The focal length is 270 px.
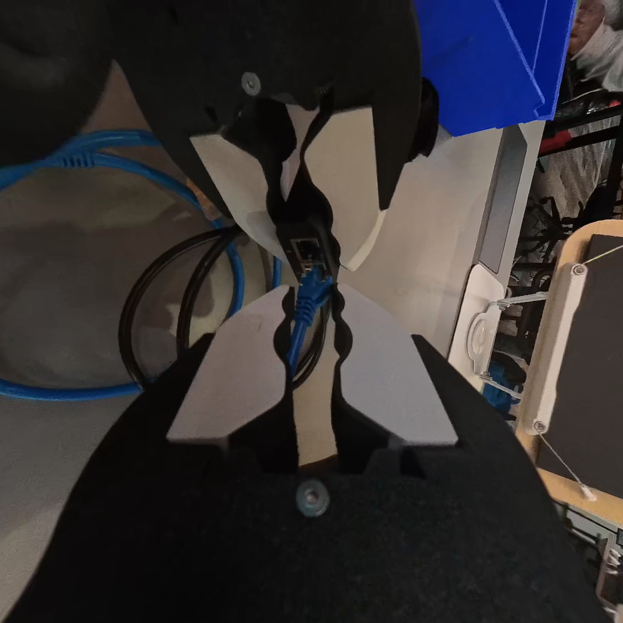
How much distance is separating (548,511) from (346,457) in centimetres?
26.5

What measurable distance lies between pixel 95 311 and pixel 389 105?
179mm

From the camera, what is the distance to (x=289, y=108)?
0.702 feet

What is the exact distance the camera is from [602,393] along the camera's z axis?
306 millimetres

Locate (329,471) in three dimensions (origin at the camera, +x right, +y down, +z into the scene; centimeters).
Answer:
(1.9, 17.0, 29.3)

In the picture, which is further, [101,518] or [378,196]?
[378,196]

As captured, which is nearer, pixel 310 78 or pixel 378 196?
pixel 310 78

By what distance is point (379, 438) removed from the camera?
65mm

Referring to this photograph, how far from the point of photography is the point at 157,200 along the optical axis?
170mm

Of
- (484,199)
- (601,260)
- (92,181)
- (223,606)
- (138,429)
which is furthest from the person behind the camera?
(484,199)

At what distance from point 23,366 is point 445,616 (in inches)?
7.88

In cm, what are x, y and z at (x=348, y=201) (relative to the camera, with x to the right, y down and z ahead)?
(1.5, -4.6, 11.3)

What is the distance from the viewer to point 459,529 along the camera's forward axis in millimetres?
46

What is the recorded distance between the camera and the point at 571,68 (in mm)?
800

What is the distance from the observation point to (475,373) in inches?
19.37

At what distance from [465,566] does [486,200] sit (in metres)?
0.527

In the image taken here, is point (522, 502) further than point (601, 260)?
No

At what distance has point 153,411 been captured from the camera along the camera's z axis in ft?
0.226

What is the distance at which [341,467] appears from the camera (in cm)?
29.6

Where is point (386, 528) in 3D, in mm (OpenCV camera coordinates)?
(12, 36, 46)

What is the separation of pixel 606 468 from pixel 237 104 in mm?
474

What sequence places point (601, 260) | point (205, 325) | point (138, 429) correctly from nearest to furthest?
point (138, 429) → point (205, 325) → point (601, 260)

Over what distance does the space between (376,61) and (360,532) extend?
109 millimetres
